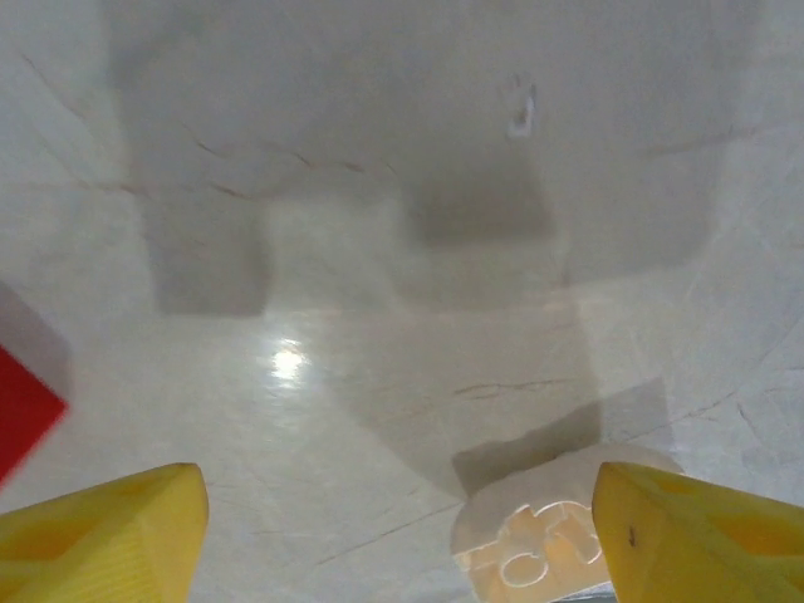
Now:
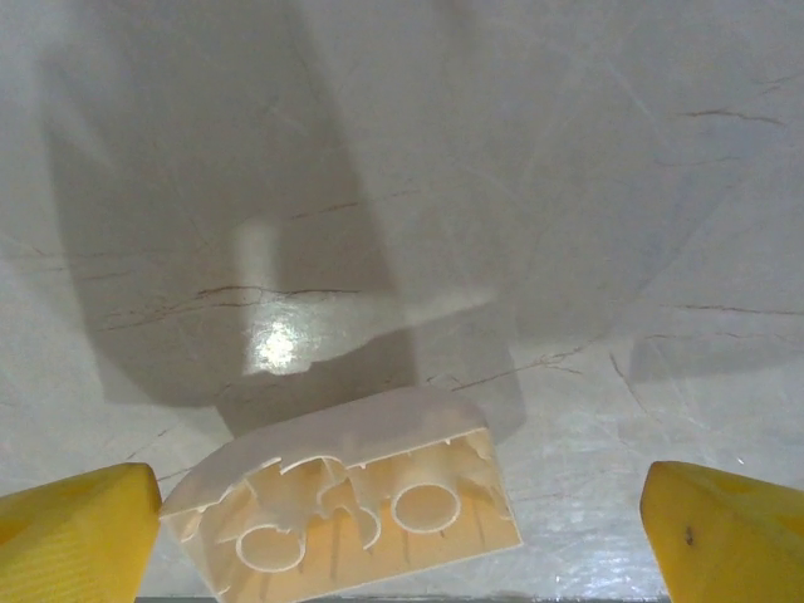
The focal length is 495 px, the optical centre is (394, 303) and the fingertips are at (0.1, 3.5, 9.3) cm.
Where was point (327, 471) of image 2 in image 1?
[560, 511]
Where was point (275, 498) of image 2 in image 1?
[519, 533]
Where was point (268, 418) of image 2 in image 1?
[491, 473]
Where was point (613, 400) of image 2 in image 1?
[739, 436]
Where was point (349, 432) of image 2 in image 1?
[576, 482]
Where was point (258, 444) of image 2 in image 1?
[503, 494]
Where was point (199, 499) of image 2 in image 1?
[479, 540]
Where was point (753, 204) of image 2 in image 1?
out of view
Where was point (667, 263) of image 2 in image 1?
[780, 341]
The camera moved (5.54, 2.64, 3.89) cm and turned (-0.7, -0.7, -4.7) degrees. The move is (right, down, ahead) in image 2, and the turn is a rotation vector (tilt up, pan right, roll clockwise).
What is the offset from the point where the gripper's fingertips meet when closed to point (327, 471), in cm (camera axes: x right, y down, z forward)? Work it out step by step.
Same point in image 1: (560, 511)
Lens distortion: small
Without the rotation = (560, 511) rotated by (0.7, 0.7, 4.7) degrees = (548, 518)
Disparity in x = 548 - 327 = 221 px
Pixels from centre = 548 - 394 = 154 px
Depth = (focal length * move right - pixels from centre * move ahead) / disparity = (495 * 5.54 - 154 * 3.89) / 221 = (2742.3 - 599.06) / 221 = 2143.24 / 221 = 9.7 cm
Right of the camera = (x - centre x) * depth / focal length = (327 - 394) * 9.7 / 495 = -1.3 cm
Down from the camera = (y - centre y) * depth / focal length = (471 - 303) * 9.7 / 495 = 3.3 cm
From the fingertips = (right, down, depth) - fingertips = (-1.3, 3.3, 9.7) - (0.1, 3.5, 9.3) = (-1.4, -0.2, 0.4) cm
Between the fingers? yes
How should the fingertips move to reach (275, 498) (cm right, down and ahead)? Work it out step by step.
Same point in image 1: (519, 533)
Lens distortion: small
Without the rotation = (519, 533) rotated by (0.7, 0.7, 4.7) degrees = (506, 536)
Disparity in x = 506 - 275 = 231 px
Pixels from centre = 506 - 394 = 112 px
Depth = (focal length * move right - pixels from centre * move ahead) / disparity = (495 * 5.54 - 112 * 3.89) / 231 = (2742.3 - 435.68) / 231 = 2306.62 / 231 = 10.0 cm
Right of the camera = (x - centre x) * depth / focal length = (275 - 394) * 10.0 / 495 = -2.4 cm
Down from the camera = (y - centre y) * depth / focal length = (498 - 303) * 10.0 / 495 = 3.9 cm
From the fingertips = (right, down, depth) - fingertips = (-2.4, 3.9, 10.0) - (0.1, 3.5, 9.3) = (-2.5, 0.4, 0.7) cm
Between the fingers? maybe
